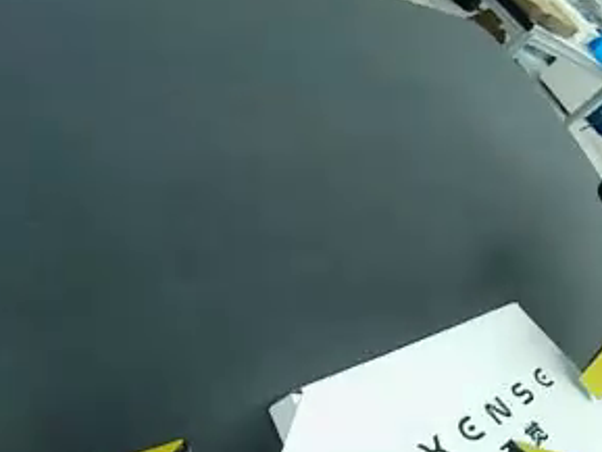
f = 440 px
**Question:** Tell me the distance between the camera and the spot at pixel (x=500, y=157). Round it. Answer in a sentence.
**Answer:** Seen from the camera, the spot at pixel (x=500, y=157) lies at a depth of 50 cm.

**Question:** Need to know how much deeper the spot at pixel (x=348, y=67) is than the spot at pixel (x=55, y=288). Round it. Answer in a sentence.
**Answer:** The distance from the camera to the spot at pixel (x=348, y=67) minus the distance to the spot at pixel (x=55, y=288) comes out to 24 cm.

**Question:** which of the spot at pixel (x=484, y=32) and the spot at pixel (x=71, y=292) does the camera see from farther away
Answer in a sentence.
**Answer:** Depth comparison of the spot at pixel (x=484, y=32) and the spot at pixel (x=71, y=292): the farther is the spot at pixel (x=484, y=32).

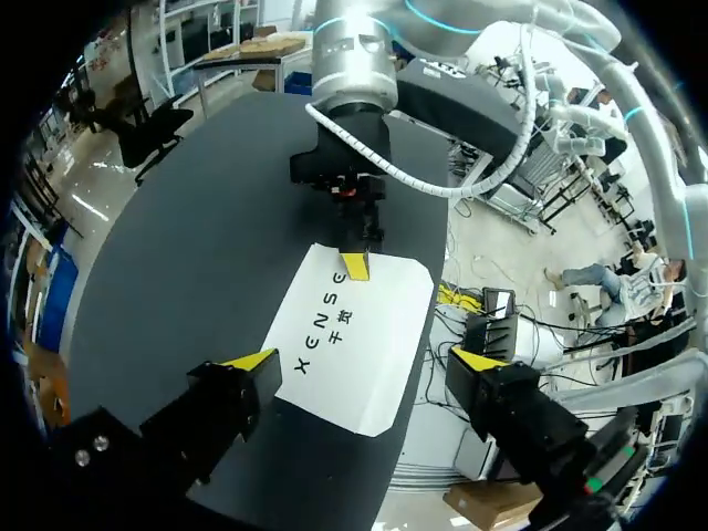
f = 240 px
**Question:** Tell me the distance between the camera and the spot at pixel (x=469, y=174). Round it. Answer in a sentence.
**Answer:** Seen from the camera, the spot at pixel (x=469, y=174) lies at a depth of 124 cm.

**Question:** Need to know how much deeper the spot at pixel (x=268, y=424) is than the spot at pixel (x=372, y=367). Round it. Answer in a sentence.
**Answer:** The distance from the camera to the spot at pixel (x=268, y=424) minus the distance to the spot at pixel (x=372, y=367) comes out to 4 cm.

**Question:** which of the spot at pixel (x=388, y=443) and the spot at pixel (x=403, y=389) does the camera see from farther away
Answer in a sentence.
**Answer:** Depth comparison of the spot at pixel (x=388, y=443) and the spot at pixel (x=403, y=389): the farther is the spot at pixel (x=388, y=443).

